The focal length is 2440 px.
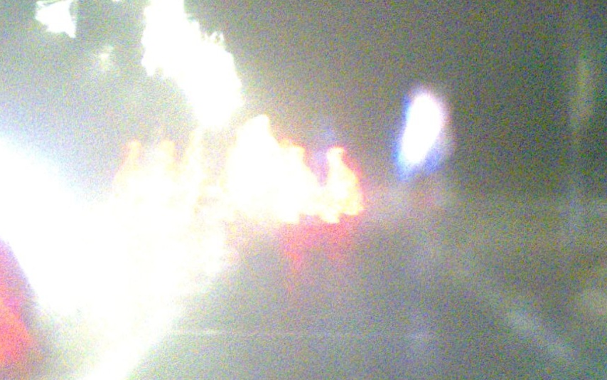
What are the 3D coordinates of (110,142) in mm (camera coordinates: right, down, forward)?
(-705, -172, 8941)

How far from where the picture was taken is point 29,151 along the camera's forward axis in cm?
853

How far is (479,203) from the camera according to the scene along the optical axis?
2535 inches

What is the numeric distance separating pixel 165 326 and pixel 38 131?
1203cm

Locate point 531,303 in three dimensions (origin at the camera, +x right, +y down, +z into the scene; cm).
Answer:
(228, 112, 2432)

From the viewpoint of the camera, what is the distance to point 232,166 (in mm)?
79709

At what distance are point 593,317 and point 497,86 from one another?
136ft

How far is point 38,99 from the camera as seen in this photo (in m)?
9.02

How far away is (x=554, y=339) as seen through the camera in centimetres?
2003

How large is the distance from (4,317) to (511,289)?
12.0 m

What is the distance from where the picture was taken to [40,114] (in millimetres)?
8689

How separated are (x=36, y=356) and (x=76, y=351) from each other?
116cm

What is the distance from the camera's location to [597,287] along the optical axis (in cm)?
2323

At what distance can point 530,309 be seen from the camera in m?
24.1

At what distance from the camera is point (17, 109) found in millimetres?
8830

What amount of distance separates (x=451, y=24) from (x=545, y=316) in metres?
41.9

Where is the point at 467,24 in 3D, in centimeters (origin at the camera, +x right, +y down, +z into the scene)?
(434, -435, 6458)
